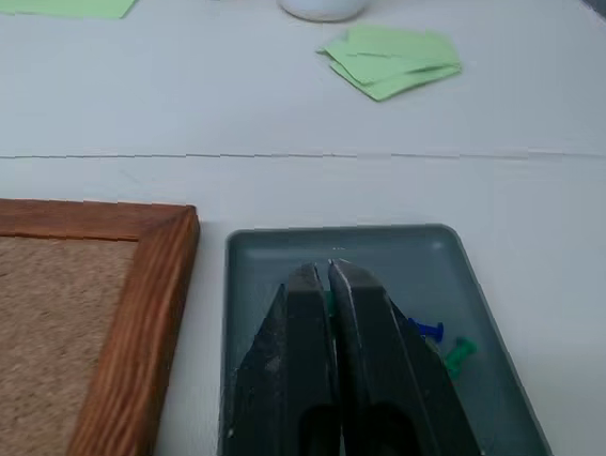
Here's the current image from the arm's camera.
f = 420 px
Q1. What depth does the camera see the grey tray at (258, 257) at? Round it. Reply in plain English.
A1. The range from the camera to the grey tray at (258, 257) is 0.17 m.

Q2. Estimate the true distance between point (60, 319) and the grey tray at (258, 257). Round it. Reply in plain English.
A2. The direct distance between point (60, 319) and the grey tray at (258, 257) works out to 0.07 m.

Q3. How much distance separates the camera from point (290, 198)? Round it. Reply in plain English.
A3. Point (290, 198) is at a depth of 0.21 m.

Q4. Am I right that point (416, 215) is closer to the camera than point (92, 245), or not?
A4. no

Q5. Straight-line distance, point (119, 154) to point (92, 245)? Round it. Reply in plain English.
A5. The direct distance between point (119, 154) and point (92, 245) works out to 0.08 m.

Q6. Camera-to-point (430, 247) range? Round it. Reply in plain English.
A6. From the lens, point (430, 247) is about 0.18 m away.

